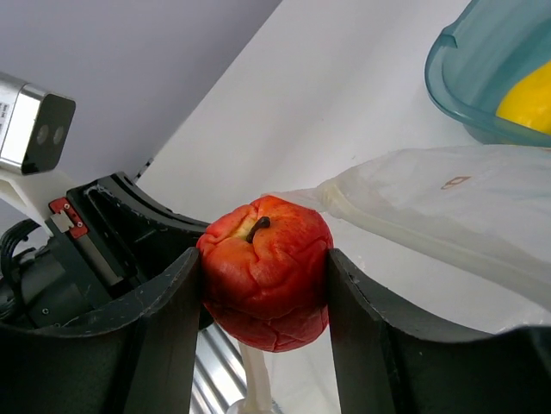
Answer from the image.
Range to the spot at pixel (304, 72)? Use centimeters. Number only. 53.0
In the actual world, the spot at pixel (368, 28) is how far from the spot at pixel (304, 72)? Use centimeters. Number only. 11.4
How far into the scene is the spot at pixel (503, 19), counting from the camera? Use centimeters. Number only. 35.1
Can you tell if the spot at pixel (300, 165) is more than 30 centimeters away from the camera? Yep.
